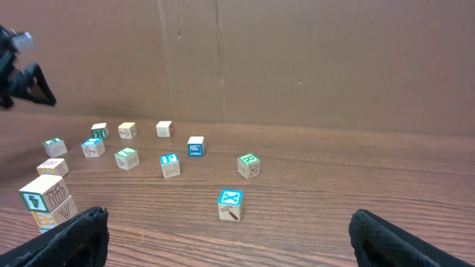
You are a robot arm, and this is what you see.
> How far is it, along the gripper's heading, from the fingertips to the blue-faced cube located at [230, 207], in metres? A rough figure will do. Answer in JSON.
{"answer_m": 0.18}
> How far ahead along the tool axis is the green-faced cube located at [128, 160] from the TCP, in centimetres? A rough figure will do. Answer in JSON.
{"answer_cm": 31}
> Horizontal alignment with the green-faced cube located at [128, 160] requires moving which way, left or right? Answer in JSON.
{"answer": "left"}
